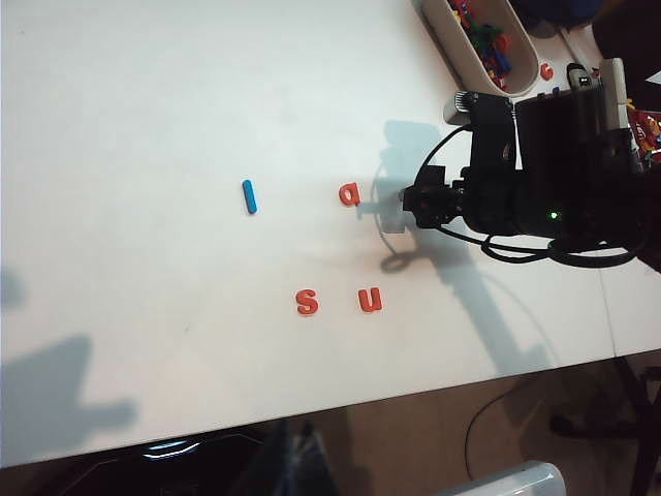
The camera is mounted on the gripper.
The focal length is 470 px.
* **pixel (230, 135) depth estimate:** 444 millimeters.
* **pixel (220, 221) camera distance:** 423 millimeters.
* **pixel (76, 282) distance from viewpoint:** 361 millimeters.
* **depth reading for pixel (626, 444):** 1669 millimeters.
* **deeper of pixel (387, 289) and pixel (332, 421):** Pixel (332, 421).
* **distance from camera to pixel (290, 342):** 432 millimeters.
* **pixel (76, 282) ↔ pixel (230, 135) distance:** 185 millimeters.
